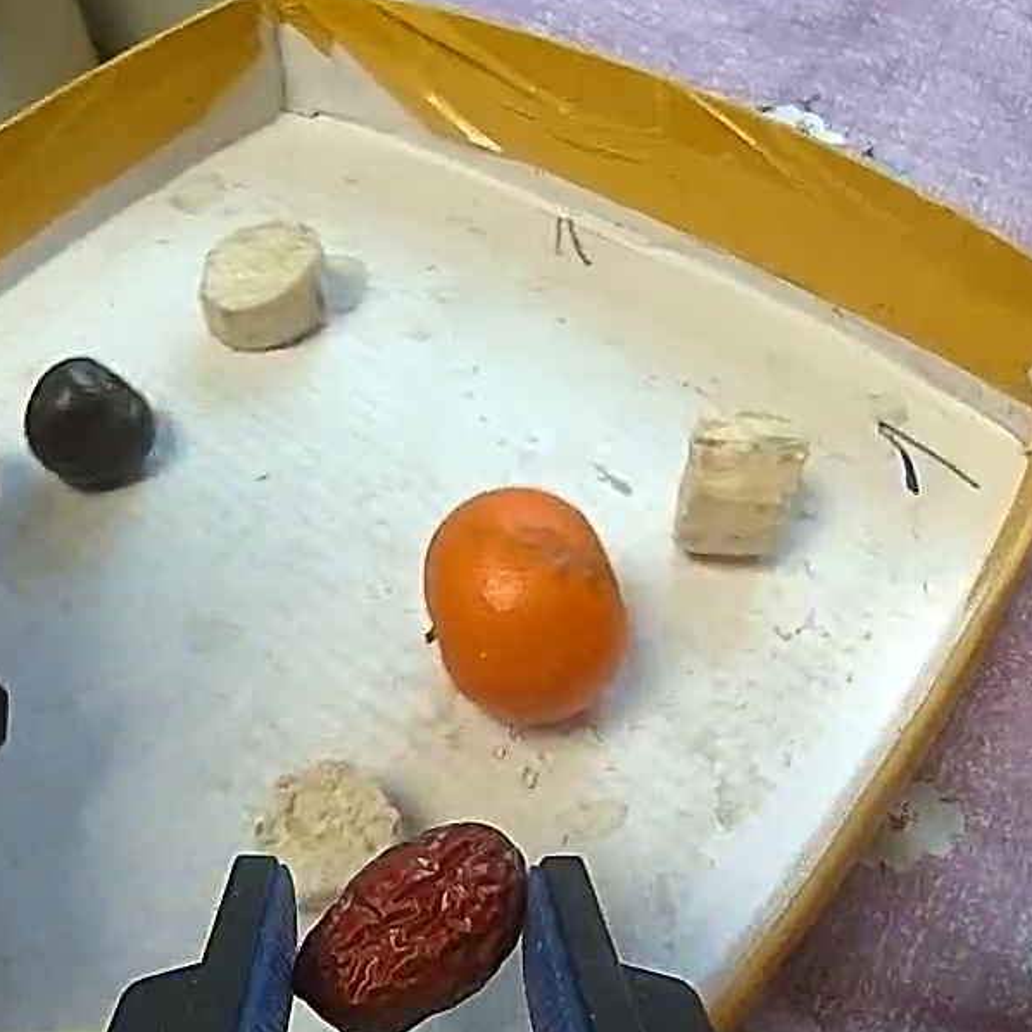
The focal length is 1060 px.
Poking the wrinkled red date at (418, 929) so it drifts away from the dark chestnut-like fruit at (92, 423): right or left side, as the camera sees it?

left

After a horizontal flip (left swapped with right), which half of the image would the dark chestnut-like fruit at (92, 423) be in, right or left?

right

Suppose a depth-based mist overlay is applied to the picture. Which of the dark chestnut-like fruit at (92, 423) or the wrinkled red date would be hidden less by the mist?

the wrinkled red date

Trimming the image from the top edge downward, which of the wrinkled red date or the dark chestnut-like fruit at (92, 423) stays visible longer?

the wrinkled red date

